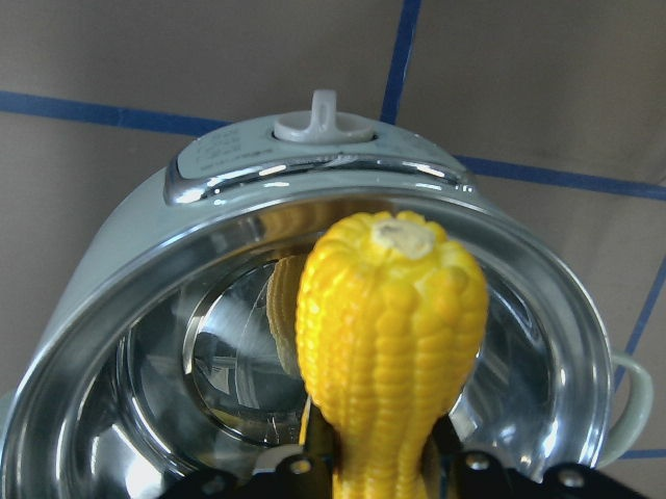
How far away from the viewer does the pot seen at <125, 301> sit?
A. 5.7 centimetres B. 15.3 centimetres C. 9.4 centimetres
B.

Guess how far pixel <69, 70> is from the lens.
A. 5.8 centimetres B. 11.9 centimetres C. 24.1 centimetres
C.

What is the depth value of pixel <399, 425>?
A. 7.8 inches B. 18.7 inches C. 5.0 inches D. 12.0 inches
C.

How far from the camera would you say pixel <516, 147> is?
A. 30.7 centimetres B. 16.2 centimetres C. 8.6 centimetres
A.

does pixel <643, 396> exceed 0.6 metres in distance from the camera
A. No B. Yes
A.

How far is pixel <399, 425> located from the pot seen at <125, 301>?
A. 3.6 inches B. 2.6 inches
A.

